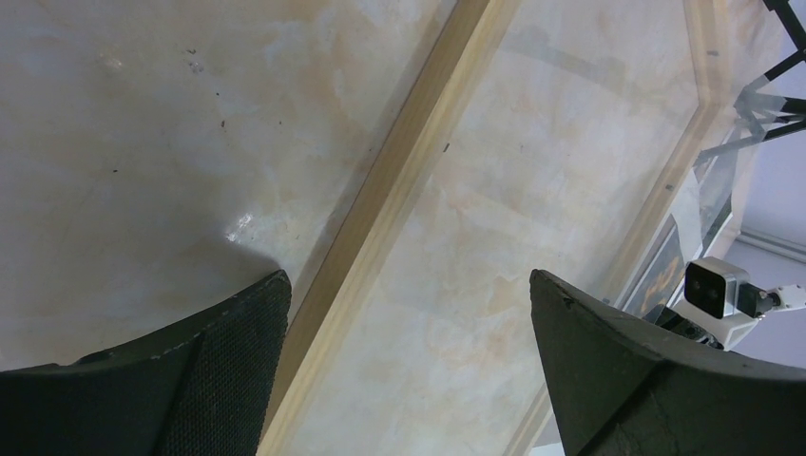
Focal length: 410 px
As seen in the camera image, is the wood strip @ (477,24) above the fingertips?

yes

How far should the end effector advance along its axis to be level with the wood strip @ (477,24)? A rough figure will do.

8 cm

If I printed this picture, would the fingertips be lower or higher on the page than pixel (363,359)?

higher

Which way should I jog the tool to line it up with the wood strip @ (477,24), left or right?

right

